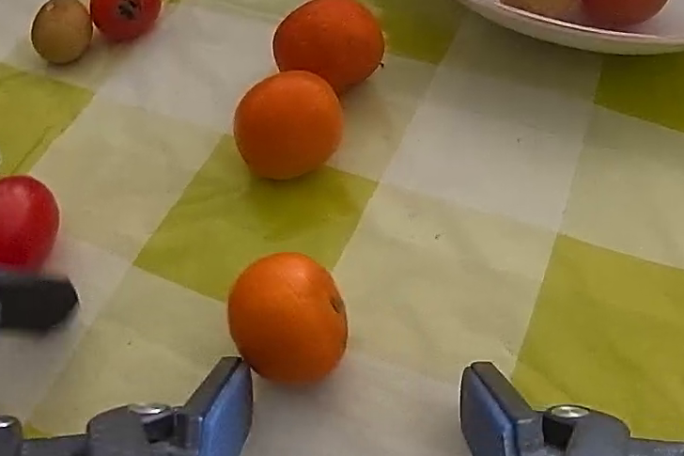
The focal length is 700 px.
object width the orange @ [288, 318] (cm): 2.7
